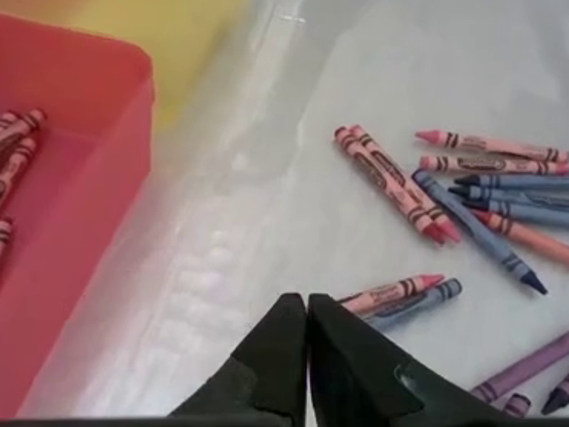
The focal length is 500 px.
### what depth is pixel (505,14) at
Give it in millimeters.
about 427 mm

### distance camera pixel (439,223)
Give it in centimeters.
about 27.0 cm

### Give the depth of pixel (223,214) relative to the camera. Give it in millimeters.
about 268 mm

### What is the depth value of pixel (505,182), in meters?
about 0.295 m

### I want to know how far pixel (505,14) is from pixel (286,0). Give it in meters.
about 0.184 m

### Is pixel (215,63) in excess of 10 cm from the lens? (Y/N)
Y

